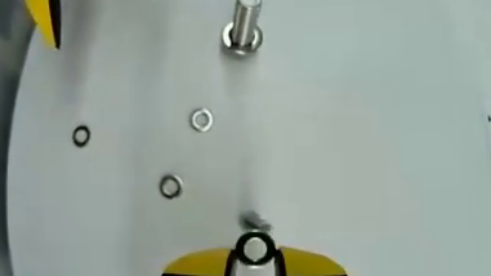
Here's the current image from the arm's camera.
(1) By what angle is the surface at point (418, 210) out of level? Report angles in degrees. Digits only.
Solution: 0
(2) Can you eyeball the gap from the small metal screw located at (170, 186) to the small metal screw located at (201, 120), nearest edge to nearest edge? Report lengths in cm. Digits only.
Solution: 4.2
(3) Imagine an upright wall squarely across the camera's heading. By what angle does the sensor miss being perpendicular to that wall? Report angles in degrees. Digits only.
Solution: 14
